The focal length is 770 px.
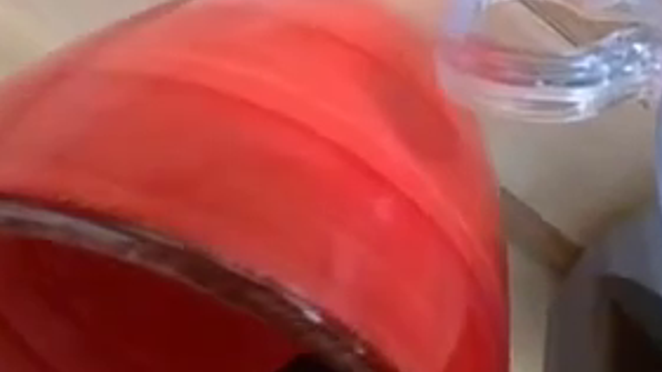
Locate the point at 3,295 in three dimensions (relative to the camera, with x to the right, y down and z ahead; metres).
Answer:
(-0.050, 0.017, 0.127)

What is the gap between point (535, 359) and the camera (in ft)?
0.629

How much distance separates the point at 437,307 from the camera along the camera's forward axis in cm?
8.2

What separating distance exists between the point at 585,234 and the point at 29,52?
131mm

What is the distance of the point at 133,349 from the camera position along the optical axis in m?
0.138

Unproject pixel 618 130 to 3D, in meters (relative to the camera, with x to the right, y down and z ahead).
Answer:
(0.061, -0.012, 0.154)

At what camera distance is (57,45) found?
17.5 centimetres

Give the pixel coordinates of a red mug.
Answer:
(147, 243)

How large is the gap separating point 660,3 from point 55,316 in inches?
4.71

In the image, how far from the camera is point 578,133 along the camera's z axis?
157mm

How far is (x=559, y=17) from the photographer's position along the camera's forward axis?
14.3cm

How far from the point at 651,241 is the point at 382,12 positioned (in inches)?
2.90

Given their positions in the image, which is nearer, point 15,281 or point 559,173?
point 15,281

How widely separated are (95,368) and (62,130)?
0.221 feet

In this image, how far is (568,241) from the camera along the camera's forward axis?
0.172 m

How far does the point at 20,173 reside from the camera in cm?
7.2

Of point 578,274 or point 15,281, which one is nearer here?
point 15,281

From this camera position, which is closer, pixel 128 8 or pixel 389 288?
pixel 389 288
